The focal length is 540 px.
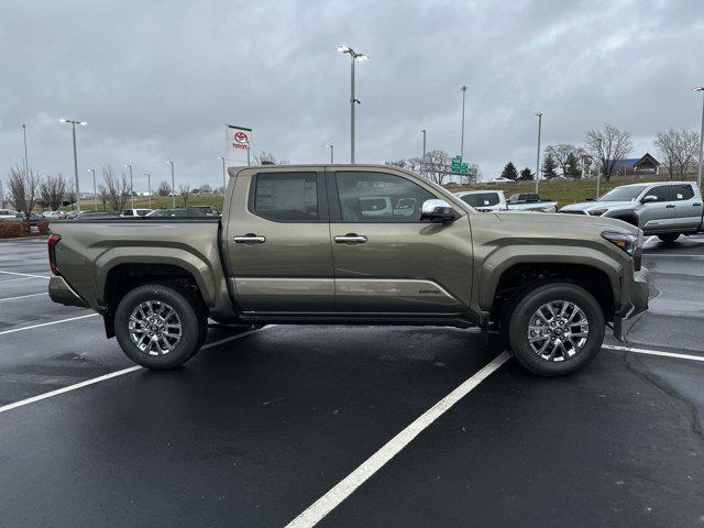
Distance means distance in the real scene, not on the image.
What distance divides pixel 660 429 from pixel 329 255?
9.39ft

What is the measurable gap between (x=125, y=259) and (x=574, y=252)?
405 cm

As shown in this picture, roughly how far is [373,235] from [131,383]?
2586 millimetres

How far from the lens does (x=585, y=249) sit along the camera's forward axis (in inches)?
183

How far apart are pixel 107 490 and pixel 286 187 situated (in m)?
2.92

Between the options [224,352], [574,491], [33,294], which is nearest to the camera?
[574,491]

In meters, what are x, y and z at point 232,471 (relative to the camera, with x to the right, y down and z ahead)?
(-0.73, 1.27, 3.29)

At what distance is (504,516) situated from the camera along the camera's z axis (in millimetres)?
2777

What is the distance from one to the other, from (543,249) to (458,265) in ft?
2.44

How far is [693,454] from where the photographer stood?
3373 mm

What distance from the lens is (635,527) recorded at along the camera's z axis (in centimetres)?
266

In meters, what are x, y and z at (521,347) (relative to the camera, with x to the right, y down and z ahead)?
(1.50, 0.73, 4.75)

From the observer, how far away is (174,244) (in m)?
5.00

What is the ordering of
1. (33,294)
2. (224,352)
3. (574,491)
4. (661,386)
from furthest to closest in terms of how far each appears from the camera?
1. (33,294)
2. (224,352)
3. (661,386)
4. (574,491)

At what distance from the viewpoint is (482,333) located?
21.2ft

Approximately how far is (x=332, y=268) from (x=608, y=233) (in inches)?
95.7

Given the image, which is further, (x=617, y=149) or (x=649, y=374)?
(x=617, y=149)

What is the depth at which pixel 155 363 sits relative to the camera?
5.14m

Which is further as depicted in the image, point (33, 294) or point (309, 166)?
point (33, 294)

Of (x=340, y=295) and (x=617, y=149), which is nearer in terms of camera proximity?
(x=340, y=295)

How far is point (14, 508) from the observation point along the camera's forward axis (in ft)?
9.58

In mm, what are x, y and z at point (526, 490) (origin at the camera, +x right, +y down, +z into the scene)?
(976, 1266, 3012)

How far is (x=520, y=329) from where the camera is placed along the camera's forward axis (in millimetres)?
4727
